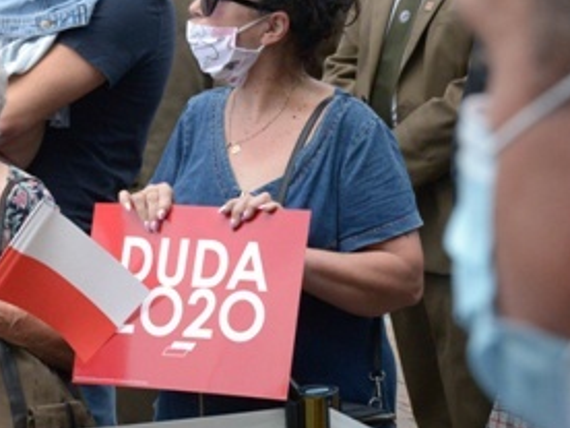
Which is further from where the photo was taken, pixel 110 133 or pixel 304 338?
pixel 110 133

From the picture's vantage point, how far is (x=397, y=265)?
4.45 meters

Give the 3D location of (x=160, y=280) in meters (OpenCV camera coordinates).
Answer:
(-0.29, 0.15, 4.43)

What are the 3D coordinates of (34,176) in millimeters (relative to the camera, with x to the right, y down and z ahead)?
(-672, -99, 5119)

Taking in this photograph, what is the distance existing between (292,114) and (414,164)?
3.31ft

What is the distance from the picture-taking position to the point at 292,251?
429 cm

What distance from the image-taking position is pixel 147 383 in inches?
170

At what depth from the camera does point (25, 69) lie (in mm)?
5237

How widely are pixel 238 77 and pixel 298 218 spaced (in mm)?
570

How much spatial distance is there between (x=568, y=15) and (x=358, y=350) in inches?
143

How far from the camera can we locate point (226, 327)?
433 centimetres

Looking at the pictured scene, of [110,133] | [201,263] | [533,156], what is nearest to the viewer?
[533,156]

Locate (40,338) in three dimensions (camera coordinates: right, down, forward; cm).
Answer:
(-57, 29, 443)

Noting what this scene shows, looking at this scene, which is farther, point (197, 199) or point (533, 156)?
point (197, 199)

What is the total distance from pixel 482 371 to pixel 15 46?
430cm

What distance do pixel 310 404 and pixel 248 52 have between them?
0.91 m

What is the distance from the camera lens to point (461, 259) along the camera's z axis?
3.69 ft

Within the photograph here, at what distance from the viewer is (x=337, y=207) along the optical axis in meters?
4.52

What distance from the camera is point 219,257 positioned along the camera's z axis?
4.39 metres

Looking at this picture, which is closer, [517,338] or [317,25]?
[517,338]

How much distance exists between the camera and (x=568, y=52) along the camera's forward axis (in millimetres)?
983

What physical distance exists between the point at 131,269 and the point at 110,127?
1.07 metres

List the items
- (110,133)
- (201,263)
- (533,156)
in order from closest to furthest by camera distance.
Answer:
(533,156), (201,263), (110,133)
